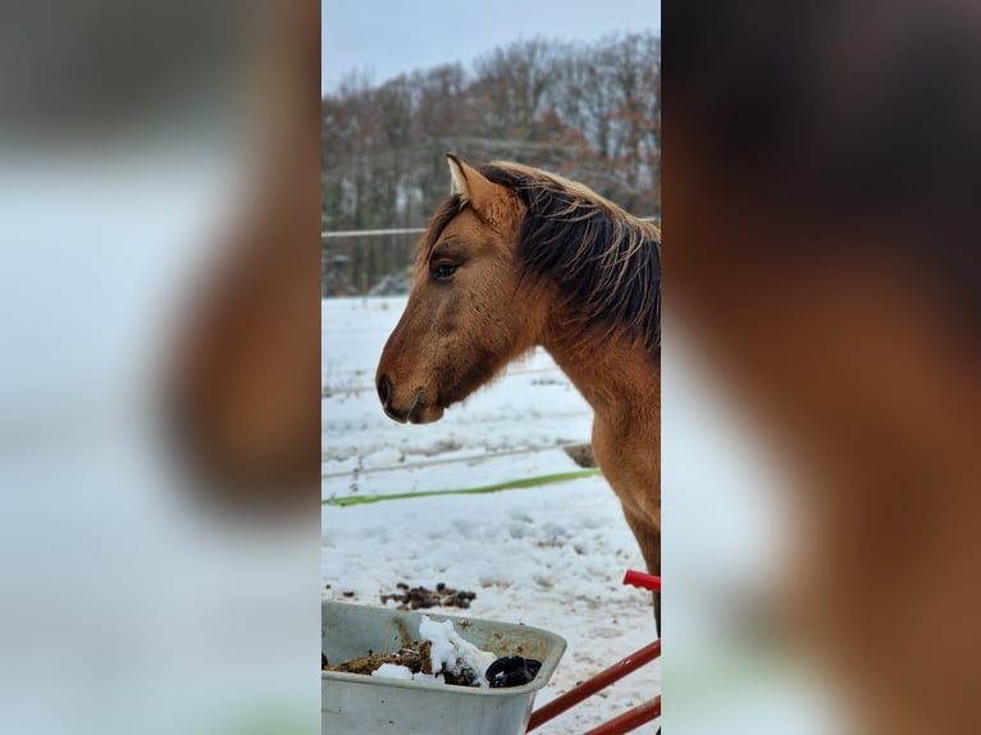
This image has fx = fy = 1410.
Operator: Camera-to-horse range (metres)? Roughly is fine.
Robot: 3.1 metres
